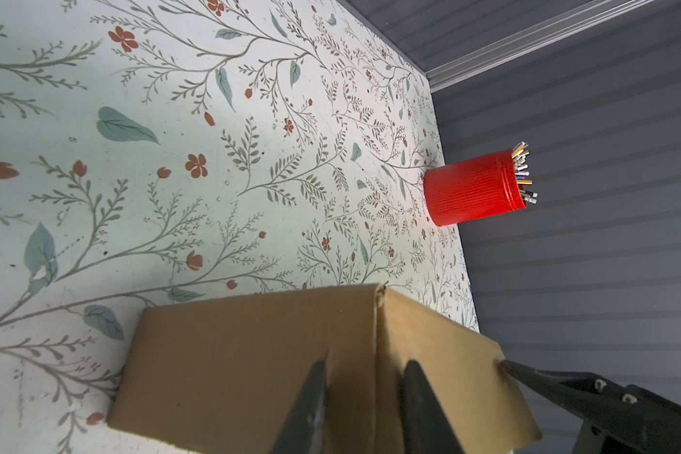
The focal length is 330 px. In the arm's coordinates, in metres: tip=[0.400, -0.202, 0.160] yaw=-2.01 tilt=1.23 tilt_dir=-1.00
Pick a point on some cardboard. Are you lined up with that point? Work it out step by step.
Cardboard: at (220, 356)
Where the gripper would land if lowered straight down: (350, 383)
Error right in the image ≈ -0.002 m
Error up in the image ≈ 0.009 m
Image right, in the arm's axes = (cos(yaw), sin(yaw)) = (cos(-2.01), sin(-2.01)) = (-0.425, -0.905)
Image up, in the arm's axes = (-sin(yaw), cos(yaw)) = (0.905, -0.425)
Move = error right × image right + error up × image up = -0.002 × (-0.425, -0.905) + 0.009 × (0.905, -0.425) = (0.009, -0.002) m
New position = tip + move = (0.400, -0.202) + (0.009, -0.002) = (0.409, -0.204) m
Distance to move = √(0.009² + (-0.002)²) = 0.009 m
Lined up (within 0.02 m)? 0.009 < 0.02, so yes
